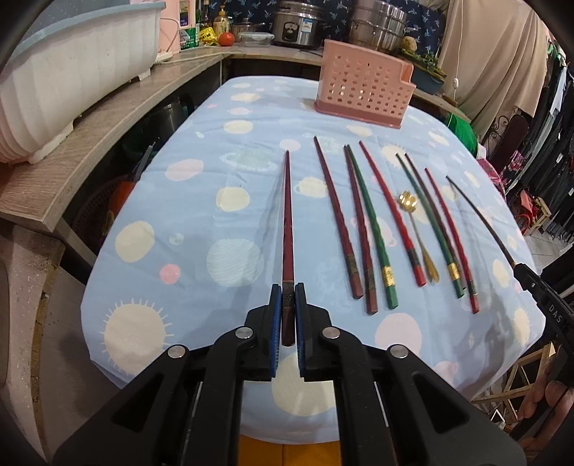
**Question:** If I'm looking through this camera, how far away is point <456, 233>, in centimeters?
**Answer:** It's 22.5 centimeters away.

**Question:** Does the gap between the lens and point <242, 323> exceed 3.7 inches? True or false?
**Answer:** true

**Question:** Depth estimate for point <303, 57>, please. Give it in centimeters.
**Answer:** It's 61.7 centimeters away.

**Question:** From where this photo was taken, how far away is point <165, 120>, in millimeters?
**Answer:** The camera is 500 millimeters from point <165, 120>.

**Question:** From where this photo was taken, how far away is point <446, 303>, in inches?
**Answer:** Close to 6.8 inches.

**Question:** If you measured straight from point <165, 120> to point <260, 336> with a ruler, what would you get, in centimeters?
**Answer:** My estimate is 65.1 centimeters.

